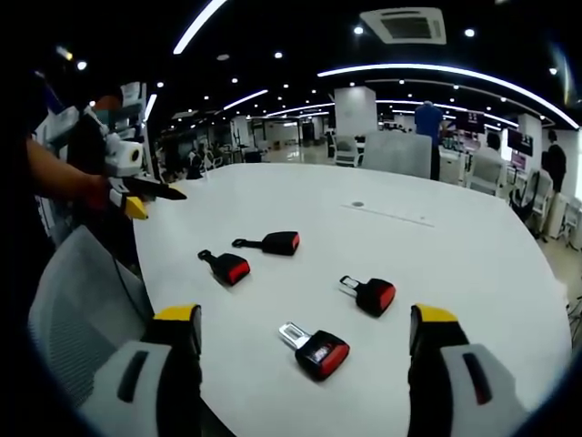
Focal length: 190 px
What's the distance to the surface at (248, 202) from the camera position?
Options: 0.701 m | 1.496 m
0.701 m
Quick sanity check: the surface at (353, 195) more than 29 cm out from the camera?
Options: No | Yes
Yes
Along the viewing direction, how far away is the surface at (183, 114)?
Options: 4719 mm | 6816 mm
4719 mm
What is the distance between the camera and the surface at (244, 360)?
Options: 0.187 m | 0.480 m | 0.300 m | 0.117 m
0.187 m
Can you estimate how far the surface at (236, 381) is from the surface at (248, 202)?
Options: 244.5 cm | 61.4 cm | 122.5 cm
61.4 cm
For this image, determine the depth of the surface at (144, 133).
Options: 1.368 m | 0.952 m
1.368 m
